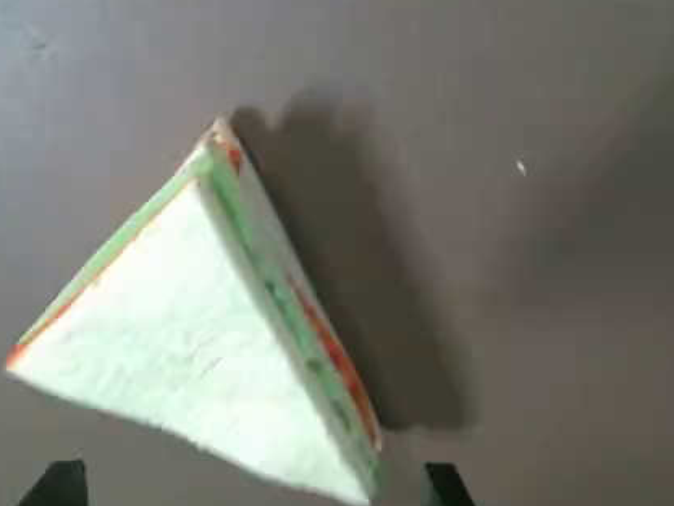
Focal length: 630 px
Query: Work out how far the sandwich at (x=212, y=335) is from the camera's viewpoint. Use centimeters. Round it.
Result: Depth: 20 cm.
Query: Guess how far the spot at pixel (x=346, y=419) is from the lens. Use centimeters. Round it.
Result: 23 cm, roughly.
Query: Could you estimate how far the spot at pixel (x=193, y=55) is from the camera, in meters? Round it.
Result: It's roughly 0.21 m from the lens.
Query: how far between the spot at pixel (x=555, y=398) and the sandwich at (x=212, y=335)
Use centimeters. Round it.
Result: About 14 cm.
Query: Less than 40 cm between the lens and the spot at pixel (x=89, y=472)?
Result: Yes
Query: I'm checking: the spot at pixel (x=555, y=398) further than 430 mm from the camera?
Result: No
